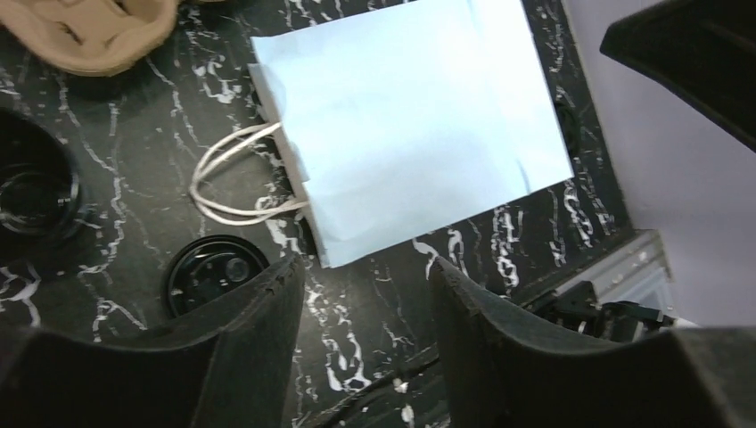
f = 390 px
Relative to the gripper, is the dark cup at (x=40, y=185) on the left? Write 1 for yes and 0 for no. 1
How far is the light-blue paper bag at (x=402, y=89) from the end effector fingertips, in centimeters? 24.0 centimeters
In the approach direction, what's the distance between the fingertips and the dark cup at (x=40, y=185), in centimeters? 11.6 centimeters
